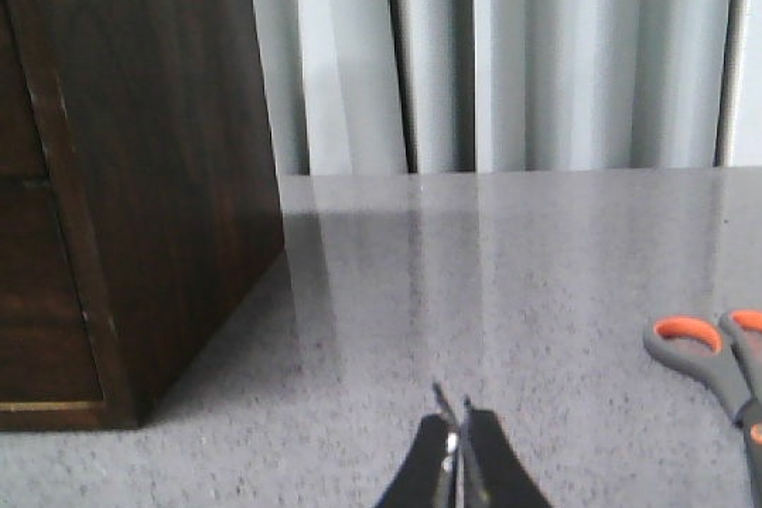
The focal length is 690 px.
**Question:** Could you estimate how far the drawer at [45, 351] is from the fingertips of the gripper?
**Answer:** about 254 mm

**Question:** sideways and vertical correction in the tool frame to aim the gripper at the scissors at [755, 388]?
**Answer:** 134 mm right / 85 mm down

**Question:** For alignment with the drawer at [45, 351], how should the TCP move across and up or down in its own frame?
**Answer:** 175 mm left / 65 mm down

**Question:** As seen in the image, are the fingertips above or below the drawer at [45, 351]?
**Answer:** below

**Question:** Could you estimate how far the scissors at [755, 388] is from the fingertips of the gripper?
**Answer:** about 234 mm

